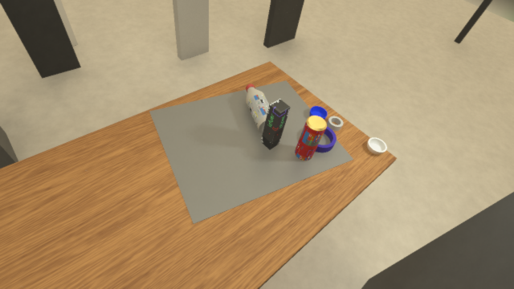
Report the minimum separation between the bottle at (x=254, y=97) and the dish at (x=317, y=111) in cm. 13.1 cm
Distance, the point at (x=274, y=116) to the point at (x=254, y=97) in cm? 16.4 cm
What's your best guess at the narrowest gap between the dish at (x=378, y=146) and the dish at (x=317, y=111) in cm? 14.7 cm
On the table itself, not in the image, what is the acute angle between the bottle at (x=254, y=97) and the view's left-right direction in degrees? 71 deg
